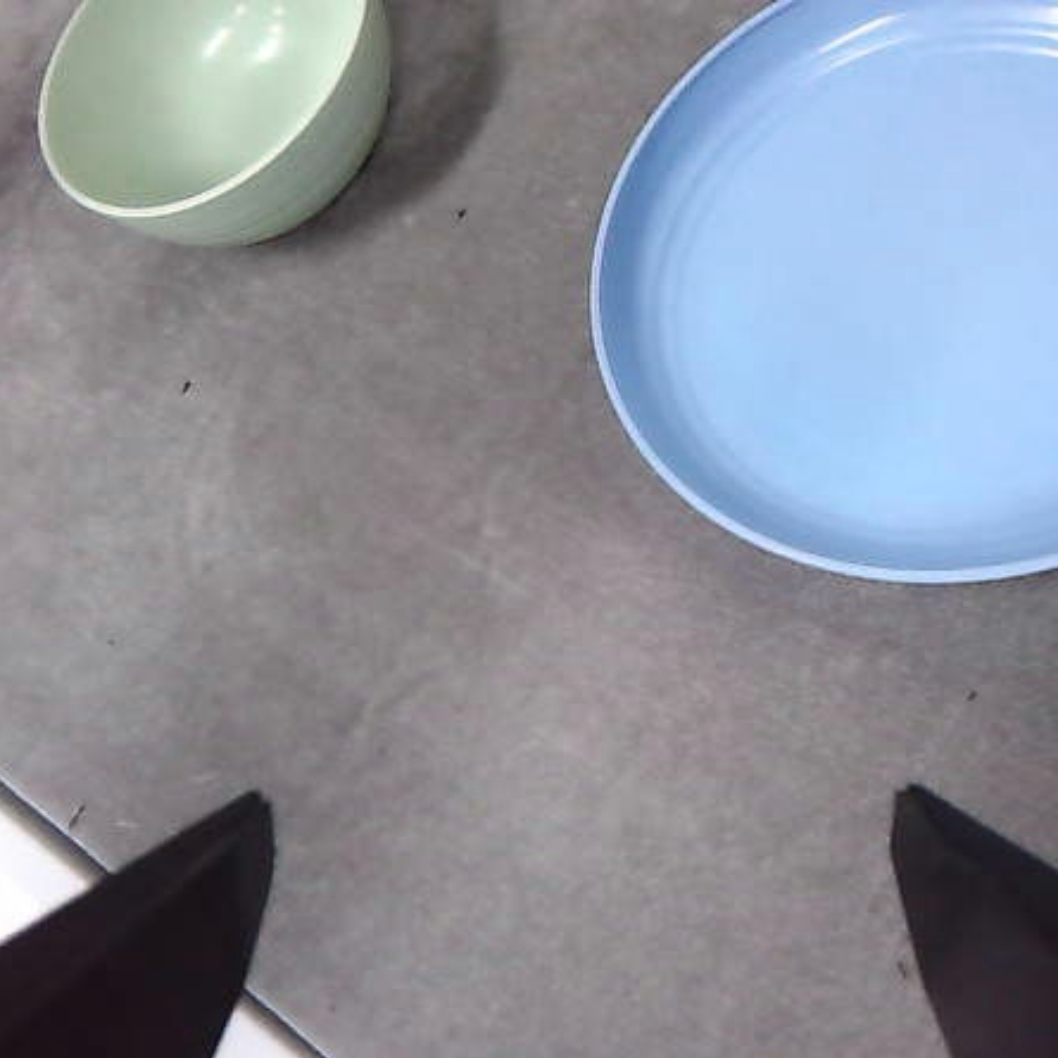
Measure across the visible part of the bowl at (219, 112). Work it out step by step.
Real size ≈ 12.8 cm
Edges: (39, 123), (381, 123)
Size in the image = 381 - 39 = 342 px
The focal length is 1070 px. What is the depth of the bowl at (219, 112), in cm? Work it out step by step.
Distance from the camera = focal length · real size / size in the image = 1070 · 12.8 / 342 = 40.0 cm
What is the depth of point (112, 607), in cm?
38.3
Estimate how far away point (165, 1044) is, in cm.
9.7
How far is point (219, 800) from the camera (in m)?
0.35
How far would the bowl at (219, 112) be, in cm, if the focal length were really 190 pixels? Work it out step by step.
Distance from the camera = focal length · real size / size in the image = 190 · 12.8 / 342 = 7.1 cm
